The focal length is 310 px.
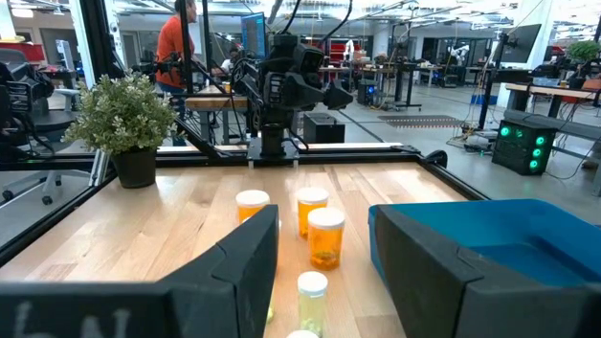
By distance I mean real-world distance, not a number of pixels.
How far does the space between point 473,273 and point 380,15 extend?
5026mm

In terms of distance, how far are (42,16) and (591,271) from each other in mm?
5408

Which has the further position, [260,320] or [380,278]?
[380,278]

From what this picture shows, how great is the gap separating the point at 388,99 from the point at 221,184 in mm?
4586

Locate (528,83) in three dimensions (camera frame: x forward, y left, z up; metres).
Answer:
(2.659, -1.958, 0.731)

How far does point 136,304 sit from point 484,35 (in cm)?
553.3

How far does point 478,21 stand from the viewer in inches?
174.22

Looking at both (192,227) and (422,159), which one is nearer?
(192,227)

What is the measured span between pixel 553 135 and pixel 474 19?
2730mm

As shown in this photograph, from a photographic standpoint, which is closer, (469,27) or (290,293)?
(290,293)

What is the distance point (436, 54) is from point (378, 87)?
0.968 m

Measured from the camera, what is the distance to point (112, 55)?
2.221ft

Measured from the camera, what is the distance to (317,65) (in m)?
0.595

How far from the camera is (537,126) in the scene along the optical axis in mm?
2479

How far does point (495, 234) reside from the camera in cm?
43.8

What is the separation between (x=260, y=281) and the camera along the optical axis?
0.078m

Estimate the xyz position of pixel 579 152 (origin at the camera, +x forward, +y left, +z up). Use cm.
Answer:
(284.4, -256.1, 14.9)

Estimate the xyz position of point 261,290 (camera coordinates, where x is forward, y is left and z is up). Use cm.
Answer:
(8.0, 1.0, -3.1)

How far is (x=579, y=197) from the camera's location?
2220 mm

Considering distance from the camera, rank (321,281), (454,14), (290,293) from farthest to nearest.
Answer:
(454,14) > (290,293) > (321,281)

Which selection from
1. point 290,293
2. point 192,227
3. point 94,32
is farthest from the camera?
point 94,32

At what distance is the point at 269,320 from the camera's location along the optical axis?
31.5 centimetres

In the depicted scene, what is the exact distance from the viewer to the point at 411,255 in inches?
3.16
